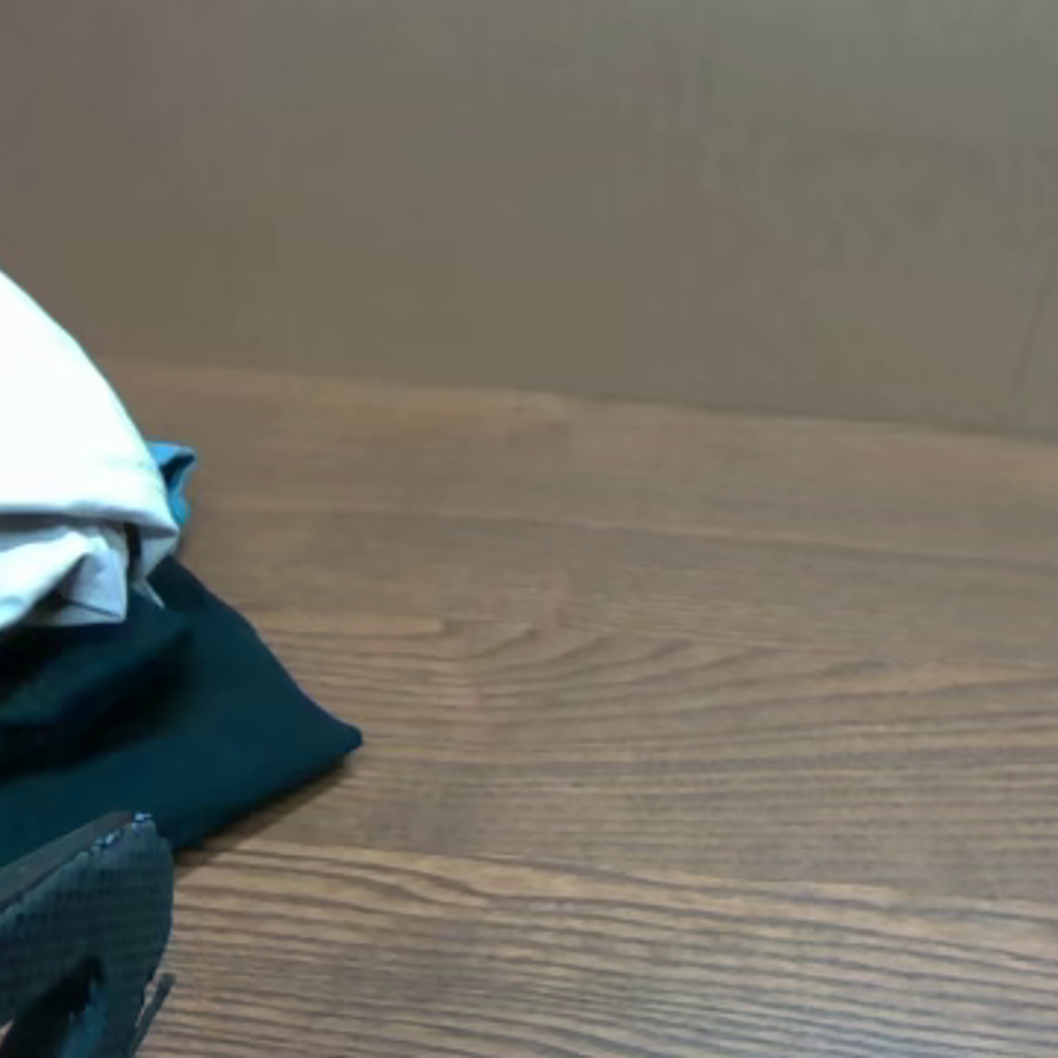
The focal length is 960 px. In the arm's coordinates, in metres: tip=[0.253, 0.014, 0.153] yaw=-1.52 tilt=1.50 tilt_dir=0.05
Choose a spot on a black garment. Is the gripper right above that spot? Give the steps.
Black garment: pixel (145, 715)
Where the gripper would land: below the picture
Gap right in the picture ≈ -0.138 m
Gap up in the picture ≈ 0.157 m
Picture right, in the arm's axes = (cos(yaw), sin(yaw)) = (cos(-1.52), sin(-1.52)) = (0.051, -0.999)
Picture up, in the arm's axes = (-sin(yaw), cos(yaw)) = (0.999, 0.051)
Move = gap right · picture right + gap up · picture up = -0.138 · (0.051, -0.999) + 0.157 · (0.999, 0.051) = (0.150, 0.146) m
New position = tip + move = (0.253, 0.014) + (0.150, 0.146) = (0.403, 0.160) m
Distance to move = √(0.150² + 0.146²) = 0.209 m
Lined up (within 0.02 m)? 0.209 ≥ 0.02, so no
